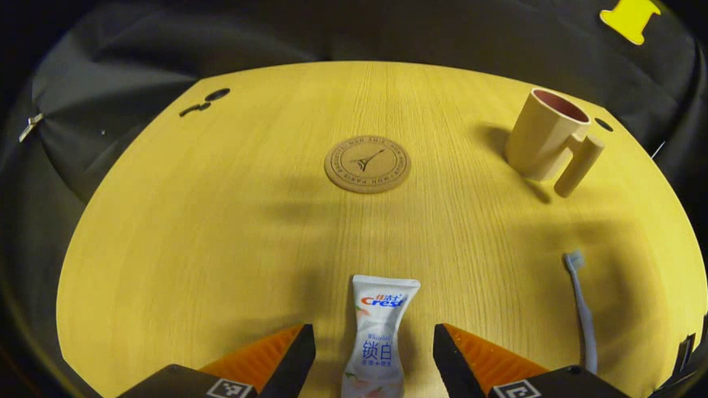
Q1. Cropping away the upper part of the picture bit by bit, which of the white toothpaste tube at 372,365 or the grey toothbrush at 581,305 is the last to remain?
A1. The white toothpaste tube.

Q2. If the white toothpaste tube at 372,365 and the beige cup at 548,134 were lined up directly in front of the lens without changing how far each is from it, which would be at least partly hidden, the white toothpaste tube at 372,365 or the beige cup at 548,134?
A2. The beige cup.

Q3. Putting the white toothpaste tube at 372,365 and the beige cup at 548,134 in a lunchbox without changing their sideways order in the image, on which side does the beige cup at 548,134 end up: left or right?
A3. Right.

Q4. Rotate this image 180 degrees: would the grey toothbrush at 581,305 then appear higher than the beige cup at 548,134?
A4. Yes.

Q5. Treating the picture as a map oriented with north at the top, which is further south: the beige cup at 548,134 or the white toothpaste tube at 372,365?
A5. The white toothpaste tube.

